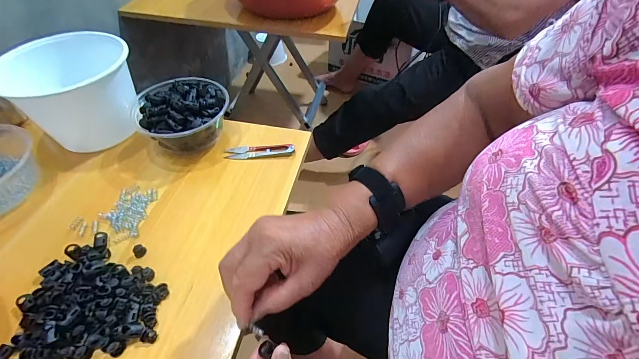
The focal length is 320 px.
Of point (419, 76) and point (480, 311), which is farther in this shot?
point (419, 76)

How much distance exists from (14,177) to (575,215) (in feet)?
1.933

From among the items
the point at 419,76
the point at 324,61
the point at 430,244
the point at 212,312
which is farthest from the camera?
the point at 324,61

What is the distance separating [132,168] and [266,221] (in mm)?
278

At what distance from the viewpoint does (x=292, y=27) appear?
0.760 m

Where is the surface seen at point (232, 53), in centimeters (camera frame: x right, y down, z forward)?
(-40.3, -57.9, 146.7)

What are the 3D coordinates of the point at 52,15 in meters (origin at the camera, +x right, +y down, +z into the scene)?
(-0.609, -0.373, 0.724)

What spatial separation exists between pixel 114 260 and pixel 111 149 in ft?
0.658

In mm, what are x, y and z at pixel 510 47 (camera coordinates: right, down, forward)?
(471, -326, 784)

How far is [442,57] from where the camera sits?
0.903 m

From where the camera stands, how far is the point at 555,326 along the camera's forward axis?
152mm

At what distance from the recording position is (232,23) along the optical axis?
2.556ft

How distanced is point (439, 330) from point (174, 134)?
37.2cm

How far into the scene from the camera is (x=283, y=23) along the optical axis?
30.23 inches

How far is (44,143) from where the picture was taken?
0.504m

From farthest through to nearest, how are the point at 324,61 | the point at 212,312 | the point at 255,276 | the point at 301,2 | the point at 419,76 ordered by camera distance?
the point at 324,61, the point at 419,76, the point at 301,2, the point at 212,312, the point at 255,276

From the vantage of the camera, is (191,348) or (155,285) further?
(155,285)

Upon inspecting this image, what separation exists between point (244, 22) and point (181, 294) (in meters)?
0.678

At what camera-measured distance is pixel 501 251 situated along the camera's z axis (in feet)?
0.601

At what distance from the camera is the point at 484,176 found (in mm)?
213

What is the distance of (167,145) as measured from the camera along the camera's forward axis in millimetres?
475

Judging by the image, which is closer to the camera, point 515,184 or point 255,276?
point 515,184

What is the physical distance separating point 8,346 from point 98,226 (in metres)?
0.135
